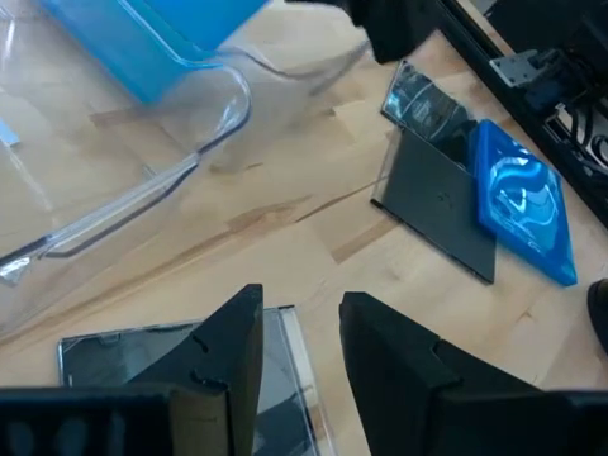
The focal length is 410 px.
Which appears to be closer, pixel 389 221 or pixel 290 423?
pixel 290 423

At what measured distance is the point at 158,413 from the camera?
1.32 inches

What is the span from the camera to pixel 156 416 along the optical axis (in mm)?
34

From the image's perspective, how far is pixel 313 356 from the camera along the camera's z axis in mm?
292

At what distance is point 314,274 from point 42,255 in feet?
0.624

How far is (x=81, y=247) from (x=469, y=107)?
1.730 feet

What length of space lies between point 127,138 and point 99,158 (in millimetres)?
28

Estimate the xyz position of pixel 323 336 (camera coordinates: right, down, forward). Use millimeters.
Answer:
(14, 80, 304)

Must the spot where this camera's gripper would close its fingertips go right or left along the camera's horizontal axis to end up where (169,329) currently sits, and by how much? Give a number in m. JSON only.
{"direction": "left", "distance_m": 0.083}

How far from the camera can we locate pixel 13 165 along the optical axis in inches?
9.18

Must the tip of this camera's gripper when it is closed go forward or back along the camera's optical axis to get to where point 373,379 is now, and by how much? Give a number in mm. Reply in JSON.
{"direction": "back", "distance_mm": 27}

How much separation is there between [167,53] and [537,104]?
535 millimetres

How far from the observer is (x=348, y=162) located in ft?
1.348

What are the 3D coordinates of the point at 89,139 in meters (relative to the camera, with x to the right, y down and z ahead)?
(-0.147, -0.060, 0.268)

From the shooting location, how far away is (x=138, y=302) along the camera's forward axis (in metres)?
0.240

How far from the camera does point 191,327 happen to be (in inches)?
9.92

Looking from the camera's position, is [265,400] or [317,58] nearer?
[265,400]

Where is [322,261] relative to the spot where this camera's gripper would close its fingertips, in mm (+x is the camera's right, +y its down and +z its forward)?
(14, 7, 226)

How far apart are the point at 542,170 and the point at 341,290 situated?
36.7 cm

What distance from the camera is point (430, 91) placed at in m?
0.547

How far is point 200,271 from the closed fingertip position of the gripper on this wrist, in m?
0.177

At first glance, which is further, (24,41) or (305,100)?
(305,100)

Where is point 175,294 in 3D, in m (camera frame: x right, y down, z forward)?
(-0.082, 0.042, 0.255)

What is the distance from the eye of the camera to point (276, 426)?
0.834ft

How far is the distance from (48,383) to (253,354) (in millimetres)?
177
